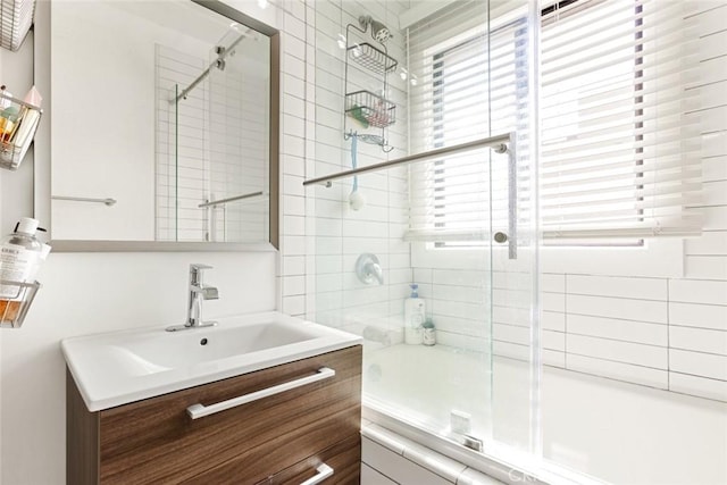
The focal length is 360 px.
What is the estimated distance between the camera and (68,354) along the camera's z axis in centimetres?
80

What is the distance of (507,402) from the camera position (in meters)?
1.02

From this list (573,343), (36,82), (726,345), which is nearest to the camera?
(36,82)

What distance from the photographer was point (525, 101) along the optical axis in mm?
1062

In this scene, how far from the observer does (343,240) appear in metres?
1.53

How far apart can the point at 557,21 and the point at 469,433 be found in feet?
5.80

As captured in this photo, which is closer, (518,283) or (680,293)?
(518,283)

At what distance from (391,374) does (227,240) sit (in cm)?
79

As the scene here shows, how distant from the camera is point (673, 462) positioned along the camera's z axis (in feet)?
3.90

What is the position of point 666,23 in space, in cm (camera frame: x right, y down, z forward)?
(118, -85, 139)

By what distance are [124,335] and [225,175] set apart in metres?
0.59

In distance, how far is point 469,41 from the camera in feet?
4.46

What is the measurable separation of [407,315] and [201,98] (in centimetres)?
110

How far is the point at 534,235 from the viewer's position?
1.01 meters

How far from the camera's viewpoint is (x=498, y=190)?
1056 mm

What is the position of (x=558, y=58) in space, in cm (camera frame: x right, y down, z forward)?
(87, -82, 160)

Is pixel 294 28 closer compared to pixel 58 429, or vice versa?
pixel 58 429

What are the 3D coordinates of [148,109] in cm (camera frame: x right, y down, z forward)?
(-64, -40, 107)

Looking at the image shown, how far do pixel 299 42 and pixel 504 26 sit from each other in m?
0.79

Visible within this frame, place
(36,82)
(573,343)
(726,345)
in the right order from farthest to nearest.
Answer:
(573,343)
(726,345)
(36,82)

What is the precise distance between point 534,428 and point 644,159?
3.76 feet

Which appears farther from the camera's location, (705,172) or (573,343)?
(573,343)

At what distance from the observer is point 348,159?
154cm
